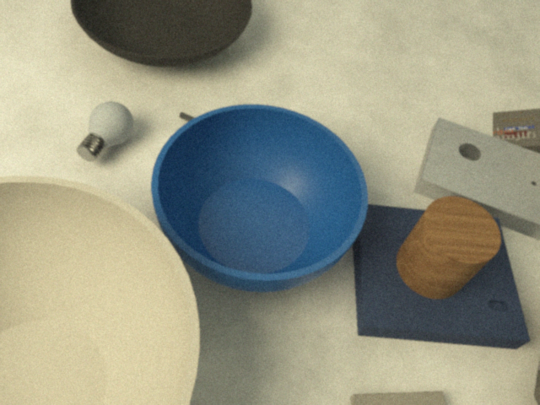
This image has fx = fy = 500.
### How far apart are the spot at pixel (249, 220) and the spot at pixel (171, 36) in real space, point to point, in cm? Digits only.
23.3

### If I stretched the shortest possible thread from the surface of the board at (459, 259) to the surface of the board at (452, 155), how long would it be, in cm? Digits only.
0.9

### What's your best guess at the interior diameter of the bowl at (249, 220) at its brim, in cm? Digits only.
14.1

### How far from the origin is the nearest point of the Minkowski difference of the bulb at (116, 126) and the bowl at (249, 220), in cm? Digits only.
6.0

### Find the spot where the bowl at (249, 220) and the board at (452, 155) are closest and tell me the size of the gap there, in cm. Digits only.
7.7

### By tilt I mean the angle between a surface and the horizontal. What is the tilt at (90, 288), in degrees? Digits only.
42

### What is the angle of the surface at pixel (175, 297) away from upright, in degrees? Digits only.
15

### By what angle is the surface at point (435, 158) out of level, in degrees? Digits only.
0

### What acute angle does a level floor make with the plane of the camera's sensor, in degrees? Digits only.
35

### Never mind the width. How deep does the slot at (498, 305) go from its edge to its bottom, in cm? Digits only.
0.4

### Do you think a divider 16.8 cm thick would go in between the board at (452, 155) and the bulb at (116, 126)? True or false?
true

